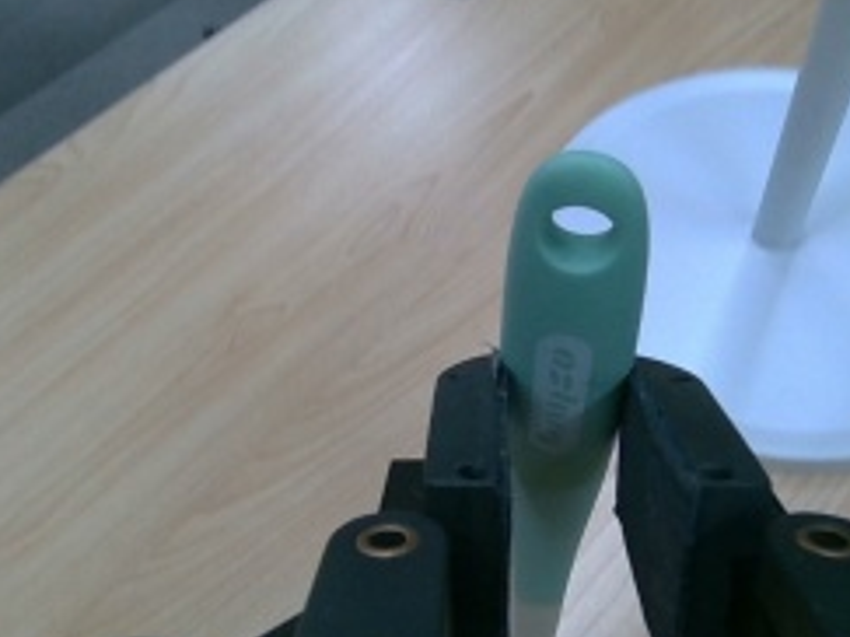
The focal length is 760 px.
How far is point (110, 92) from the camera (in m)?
1.359
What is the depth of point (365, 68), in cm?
41.6
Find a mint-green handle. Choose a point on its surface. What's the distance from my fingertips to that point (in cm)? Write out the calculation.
Where the fingertips would meet: at (551, 428), depth ≈ 11.4 cm
Mint-green handle: at (575, 274), depth ≈ 9.1 cm
Ahead = object depth − fingertip depth = 9.1 − 11.4 = -2.3 cm
Right of the fingertips ≈ 0.1 cm
Down from the fingertips ≈ -2.0 cm
Distance = √(ahead² + right² + down²) = √((-2.3)² + 0.1² + (-2.0)²) = 3.0 cm
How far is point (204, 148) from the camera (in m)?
0.397
